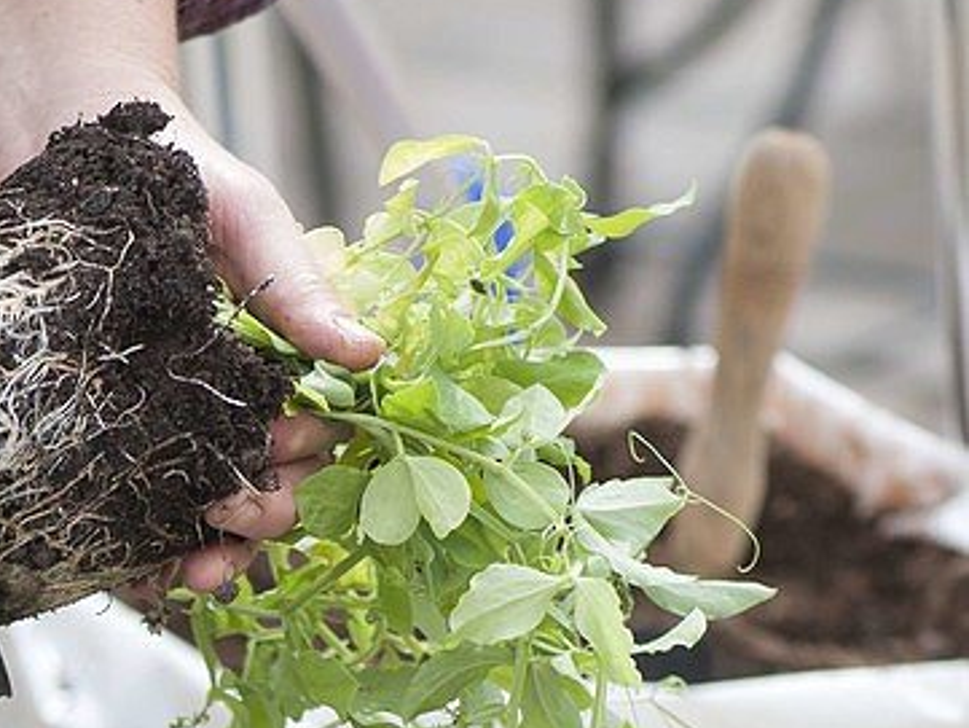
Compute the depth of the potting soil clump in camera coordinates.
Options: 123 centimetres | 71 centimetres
123 centimetres
